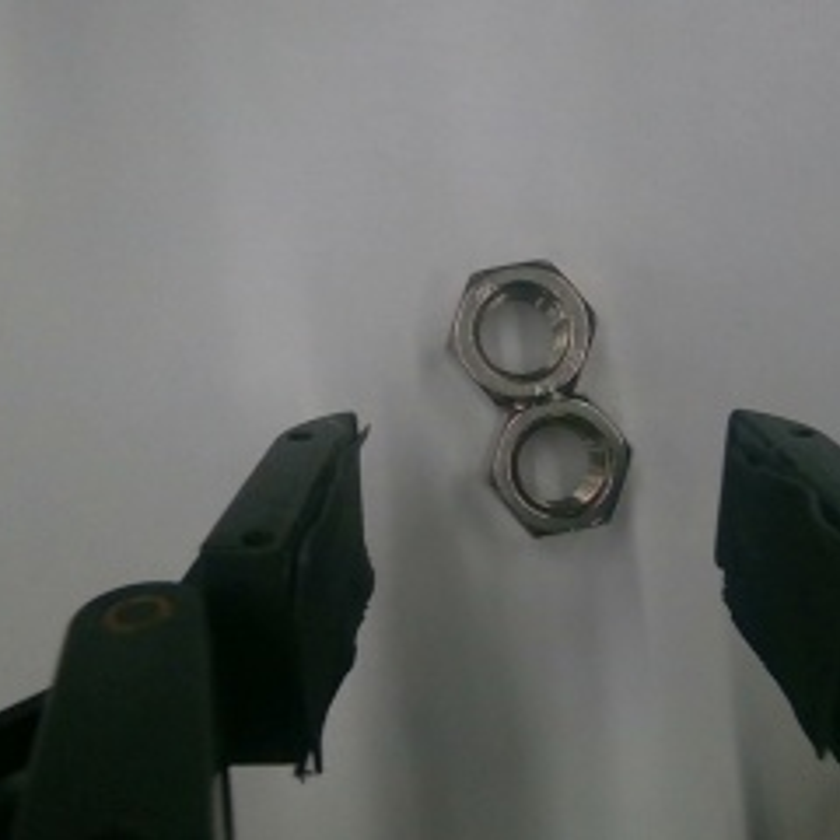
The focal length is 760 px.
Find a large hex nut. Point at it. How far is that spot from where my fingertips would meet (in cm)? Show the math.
Where the fingertips would meet: pixel (534, 478), depth ~ 11.2 cm
Large hex nut: pixel (530, 285), depth ~ 11.4 cm
Ahead = object depth - fingertip depth = 11.4 - 11.2 = 0.2 cm
Right of the fingertips ~ 0.0 cm
Down from the fingertips ~ -2.9 cm
Distance = sqrt(ahead**2 + right**2 + down**2) = sqrt(0.2**2 + 0.0**2 + (-2.9)**2) = 2.9 cm
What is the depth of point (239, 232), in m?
0.119
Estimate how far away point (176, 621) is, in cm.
6.4
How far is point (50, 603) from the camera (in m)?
0.119
